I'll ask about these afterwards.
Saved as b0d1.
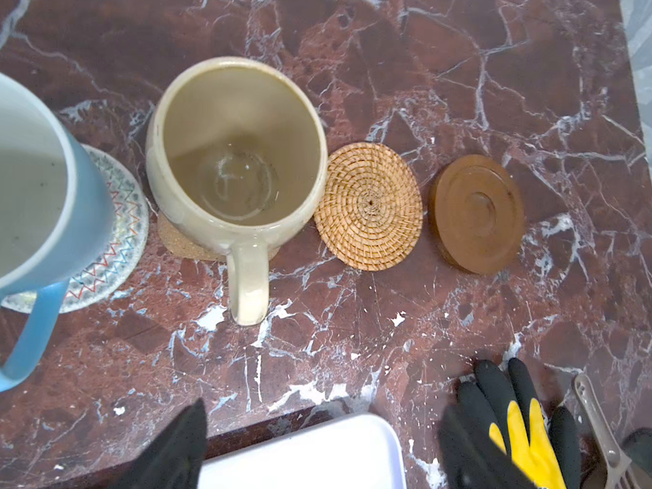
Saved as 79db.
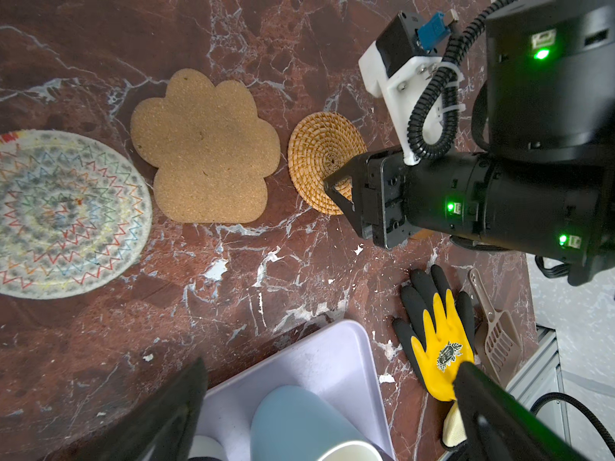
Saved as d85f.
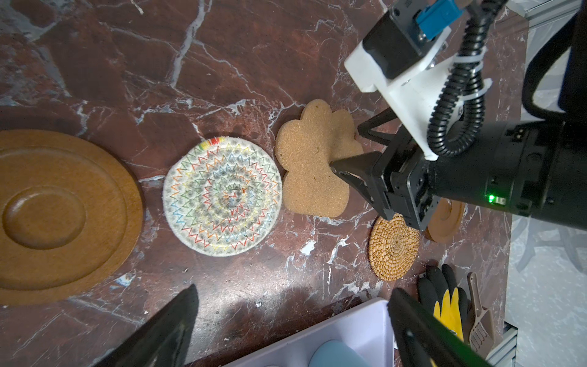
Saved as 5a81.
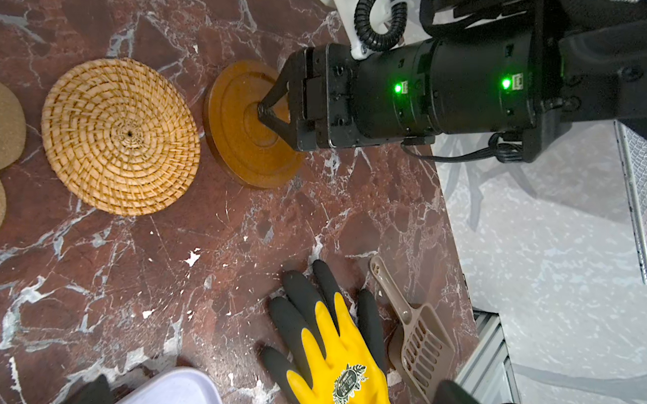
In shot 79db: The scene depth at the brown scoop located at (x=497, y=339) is 402 mm.
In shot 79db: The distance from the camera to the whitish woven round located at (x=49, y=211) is 188 mm.
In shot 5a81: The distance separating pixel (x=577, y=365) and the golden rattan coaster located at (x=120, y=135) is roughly 701 mm.
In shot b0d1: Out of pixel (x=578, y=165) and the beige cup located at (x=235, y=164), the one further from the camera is pixel (x=578, y=165).
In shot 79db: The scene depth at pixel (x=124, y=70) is 213 mm.
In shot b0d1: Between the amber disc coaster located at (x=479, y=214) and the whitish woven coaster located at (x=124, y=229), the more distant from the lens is the amber disc coaster.
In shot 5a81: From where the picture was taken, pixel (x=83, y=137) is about 202 mm away.
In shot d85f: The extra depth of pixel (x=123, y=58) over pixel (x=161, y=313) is 83 mm.
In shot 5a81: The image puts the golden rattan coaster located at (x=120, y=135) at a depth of 219 mm.
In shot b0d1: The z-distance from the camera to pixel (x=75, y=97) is 224 mm.
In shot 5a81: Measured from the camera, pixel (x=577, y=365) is 583 mm away.
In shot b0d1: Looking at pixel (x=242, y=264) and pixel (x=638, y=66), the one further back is pixel (x=638, y=66).
